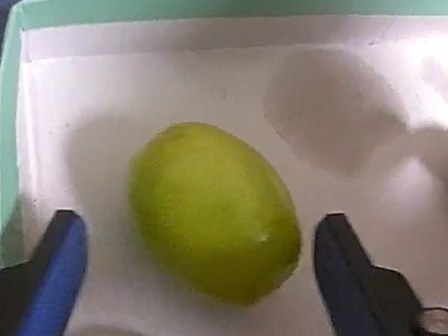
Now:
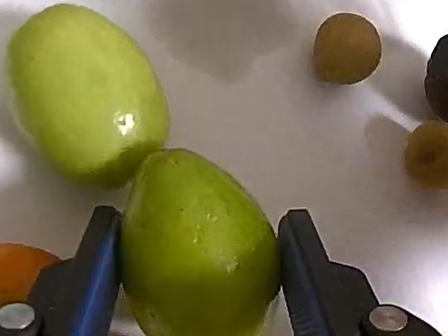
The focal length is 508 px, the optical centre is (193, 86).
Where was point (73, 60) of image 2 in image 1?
[230, 184]
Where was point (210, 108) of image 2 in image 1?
[333, 206]
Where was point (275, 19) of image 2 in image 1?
[385, 109]
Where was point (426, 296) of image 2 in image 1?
out of view
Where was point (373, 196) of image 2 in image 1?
out of view
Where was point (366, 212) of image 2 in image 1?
out of view
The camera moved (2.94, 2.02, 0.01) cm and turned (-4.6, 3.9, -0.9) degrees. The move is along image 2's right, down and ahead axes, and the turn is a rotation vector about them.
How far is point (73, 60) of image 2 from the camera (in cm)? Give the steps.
In image 1: (230, 184)
Lens distortion: small
Without the rotation = (230, 184) rotated by (4.6, -3.9, 0.9) degrees = (194, 142)
Parallax in x = 194 - 73 = 121 px
Pixels from centre = 194 - 193 = 1 px
Depth = (focal length * move right - pixels from centre * move ahead) / parallax = (508 * 2.94 - 1 * 0.01) / 121 = (1493.52 - 0.01) / 121 = 1493.51 / 121 = 12.3 cm
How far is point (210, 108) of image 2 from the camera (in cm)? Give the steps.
In image 1: (333, 206)
Lens distortion: too large to triangulate
Depth ~ 16.6 cm
